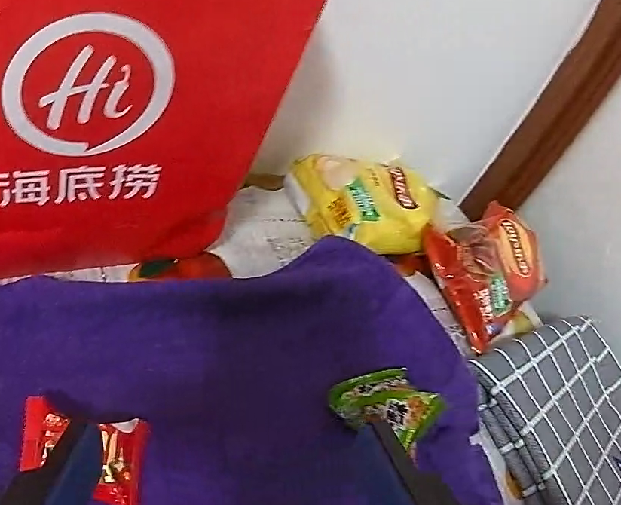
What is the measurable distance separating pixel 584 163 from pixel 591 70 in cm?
13.4

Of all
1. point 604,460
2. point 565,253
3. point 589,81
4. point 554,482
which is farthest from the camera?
point 565,253

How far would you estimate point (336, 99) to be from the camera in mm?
443

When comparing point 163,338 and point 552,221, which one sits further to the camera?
point 552,221

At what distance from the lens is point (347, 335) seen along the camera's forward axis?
34.5 centimetres

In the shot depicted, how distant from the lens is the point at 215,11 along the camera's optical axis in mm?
196

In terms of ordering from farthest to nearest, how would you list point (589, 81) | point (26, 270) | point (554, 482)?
point (589, 81)
point (554, 482)
point (26, 270)

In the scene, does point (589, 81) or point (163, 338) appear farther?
point (589, 81)

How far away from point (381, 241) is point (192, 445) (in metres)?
0.25

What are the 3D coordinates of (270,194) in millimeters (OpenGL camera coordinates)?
(-38, 57, -457)

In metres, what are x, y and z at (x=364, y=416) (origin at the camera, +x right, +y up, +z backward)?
(0.037, -0.104, -0.285)

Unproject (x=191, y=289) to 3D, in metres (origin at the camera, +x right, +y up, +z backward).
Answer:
(-0.077, -0.024, -0.291)

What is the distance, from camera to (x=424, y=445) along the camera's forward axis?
301mm

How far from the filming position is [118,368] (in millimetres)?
258

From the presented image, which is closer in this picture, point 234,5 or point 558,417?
point 234,5

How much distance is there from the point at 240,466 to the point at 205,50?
23.2cm

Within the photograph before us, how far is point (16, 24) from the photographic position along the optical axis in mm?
152

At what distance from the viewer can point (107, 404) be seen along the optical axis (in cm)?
24.0

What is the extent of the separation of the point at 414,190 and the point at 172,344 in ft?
1.02

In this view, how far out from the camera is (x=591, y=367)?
0.46 meters

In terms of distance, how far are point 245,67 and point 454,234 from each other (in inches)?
11.34

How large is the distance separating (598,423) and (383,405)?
0.31 m

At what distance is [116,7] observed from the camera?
17.0cm
